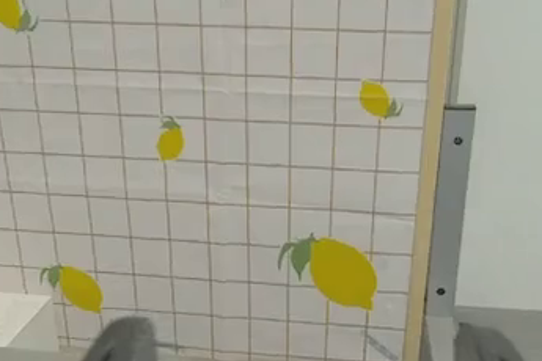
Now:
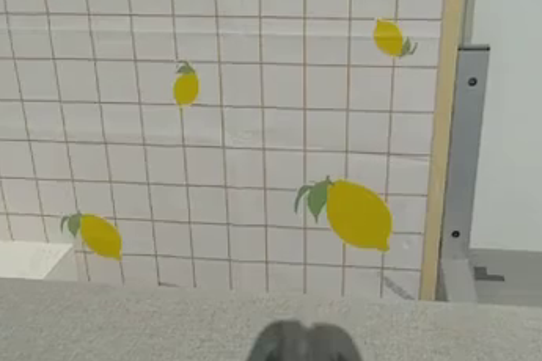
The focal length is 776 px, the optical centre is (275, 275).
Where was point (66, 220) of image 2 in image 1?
[46, 272]
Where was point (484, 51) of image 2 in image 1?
[470, 110]
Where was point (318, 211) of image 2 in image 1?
[301, 268]
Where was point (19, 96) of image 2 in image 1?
[1, 147]
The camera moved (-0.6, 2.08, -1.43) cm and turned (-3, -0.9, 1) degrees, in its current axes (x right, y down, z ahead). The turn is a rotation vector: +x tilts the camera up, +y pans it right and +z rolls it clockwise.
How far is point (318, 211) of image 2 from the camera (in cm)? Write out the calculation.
In image 1: (301, 268)
Lens distortion: small
Without the rotation = (301, 268) rotated by (3, 0.9, -1) degrees = (313, 227)
Disparity in y = 227 − 211 = 16 px
Pixels from centre = 227 − 275 = -48 px
Depth = (focal length × move down − pixels from centre × move ahead) / disparity = (776 × 2.08 − (-48) × (-1.43)) / 16 = (1614.08 − 68.64) / 16 = 1545.44 / 16 = 96.6 cm
